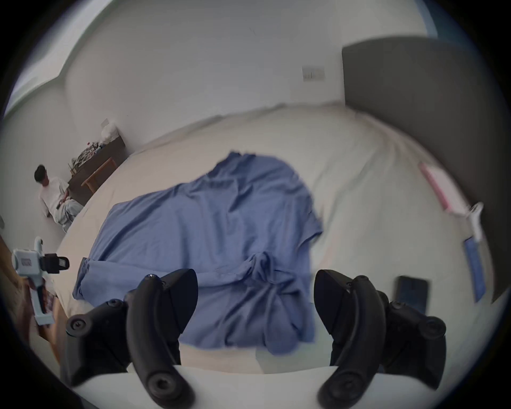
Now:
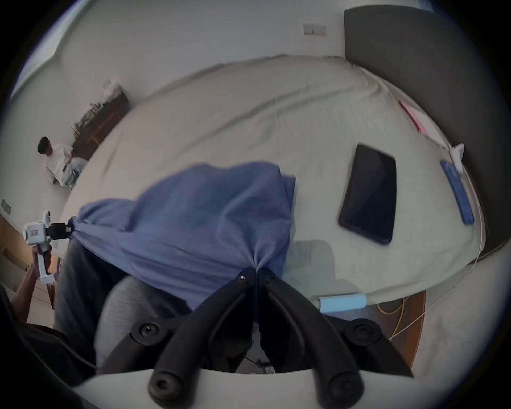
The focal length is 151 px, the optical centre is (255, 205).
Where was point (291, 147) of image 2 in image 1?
hidden
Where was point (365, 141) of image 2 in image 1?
[406, 266]
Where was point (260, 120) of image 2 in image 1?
[282, 246]
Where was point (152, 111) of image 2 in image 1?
[144, 177]
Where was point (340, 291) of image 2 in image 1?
out of view
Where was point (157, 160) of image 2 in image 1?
hidden
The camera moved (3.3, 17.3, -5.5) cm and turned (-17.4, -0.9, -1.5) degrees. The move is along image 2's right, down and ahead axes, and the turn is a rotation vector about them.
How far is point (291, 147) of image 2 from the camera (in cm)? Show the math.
In image 1: hidden, so can't triangulate
Depth ≈ 23.3 cm
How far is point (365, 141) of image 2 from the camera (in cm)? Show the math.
In image 1: (406, 266)
Lens distortion: too large to triangulate
Depth ≈ 21.6 cm
